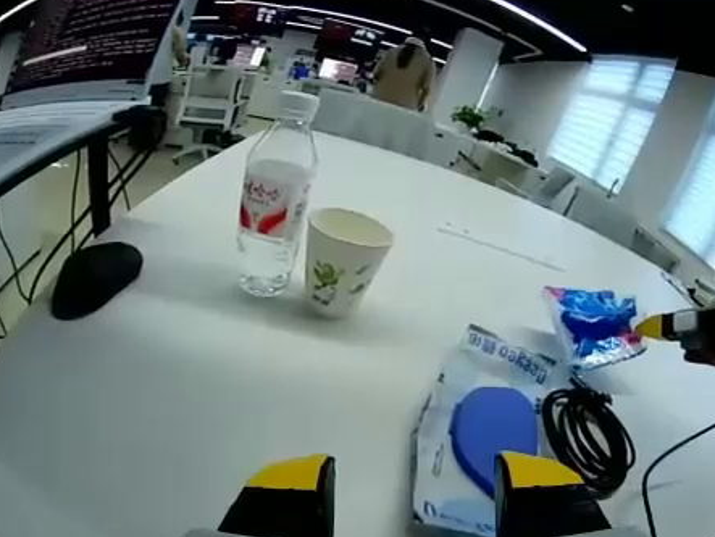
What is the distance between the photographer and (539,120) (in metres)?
4.25

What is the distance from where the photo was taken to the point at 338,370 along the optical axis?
0.25 meters

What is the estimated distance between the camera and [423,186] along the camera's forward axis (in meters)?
0.79

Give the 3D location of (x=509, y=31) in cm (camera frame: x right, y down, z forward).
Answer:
(219.1, -396.2, 414.4)

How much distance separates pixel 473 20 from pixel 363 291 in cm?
612.8

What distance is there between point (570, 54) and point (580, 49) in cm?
49.3

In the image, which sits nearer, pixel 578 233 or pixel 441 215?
pixel 441 215

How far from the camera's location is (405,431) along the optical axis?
21.3 centimetres

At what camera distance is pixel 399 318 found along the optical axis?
32.5 centimetres

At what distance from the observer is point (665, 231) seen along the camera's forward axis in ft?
6.41

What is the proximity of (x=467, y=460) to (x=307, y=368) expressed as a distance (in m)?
0.13

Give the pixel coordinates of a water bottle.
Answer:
[273,203]

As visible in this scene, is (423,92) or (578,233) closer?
(578,233)

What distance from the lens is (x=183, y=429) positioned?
17.3 centimetres

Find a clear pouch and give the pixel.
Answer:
(594, 326)

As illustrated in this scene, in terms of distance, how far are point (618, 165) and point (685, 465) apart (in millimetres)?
3587

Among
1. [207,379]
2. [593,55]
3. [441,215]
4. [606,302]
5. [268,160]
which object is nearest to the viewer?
[207,379]

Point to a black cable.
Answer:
[588,437]

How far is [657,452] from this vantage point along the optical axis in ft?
0.72

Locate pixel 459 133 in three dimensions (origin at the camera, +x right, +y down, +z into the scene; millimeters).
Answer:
(967, -1392, 3145)

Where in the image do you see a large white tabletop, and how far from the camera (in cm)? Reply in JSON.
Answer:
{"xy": [149, 391], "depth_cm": 18.7}
